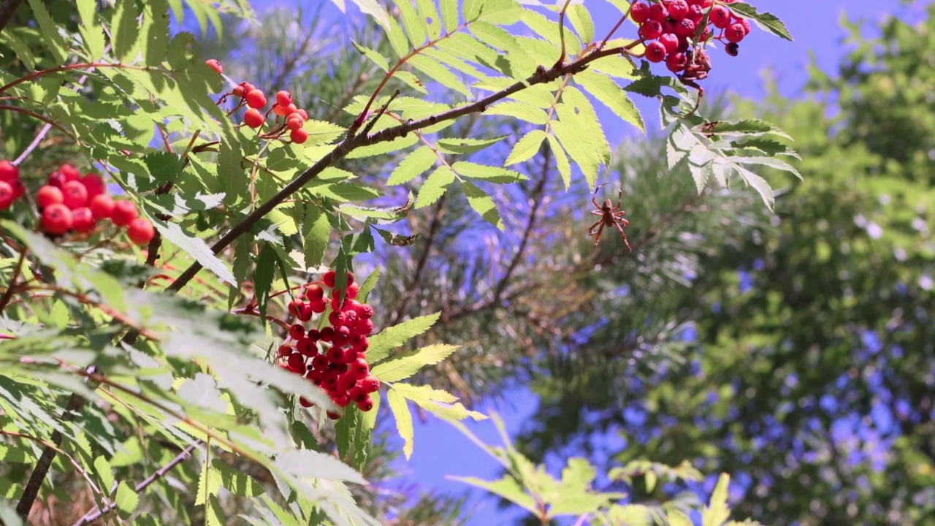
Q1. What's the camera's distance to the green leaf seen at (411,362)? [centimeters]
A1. Close to 69.0 centimeters.

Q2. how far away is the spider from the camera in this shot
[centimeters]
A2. The spider sits about 68.1 centimeters away.

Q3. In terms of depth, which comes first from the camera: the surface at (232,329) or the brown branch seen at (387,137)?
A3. The closer one is the surface at (232,329).

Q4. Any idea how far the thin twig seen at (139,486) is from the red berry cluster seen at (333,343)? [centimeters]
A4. About 15.8 centimeters.

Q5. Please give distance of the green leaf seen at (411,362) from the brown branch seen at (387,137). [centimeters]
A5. I'd say 12.9 centimeters.

